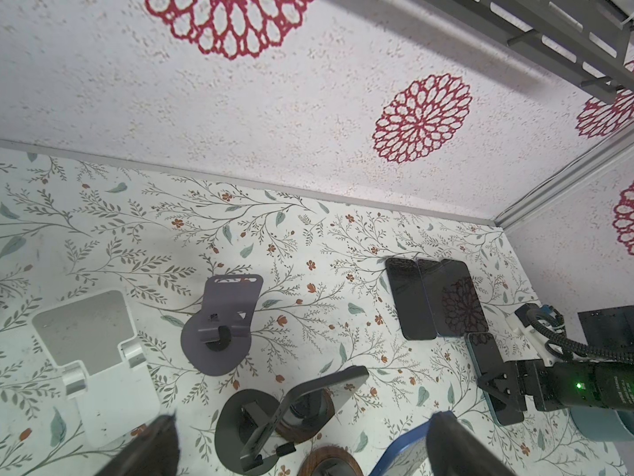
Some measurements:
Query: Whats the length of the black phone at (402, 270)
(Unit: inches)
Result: Around 5.6 inches long.
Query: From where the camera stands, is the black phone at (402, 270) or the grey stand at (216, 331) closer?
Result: Pretty sure it's the grey stand.
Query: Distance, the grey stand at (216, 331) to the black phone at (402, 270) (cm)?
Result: Best guess: 35.1 centimeters.
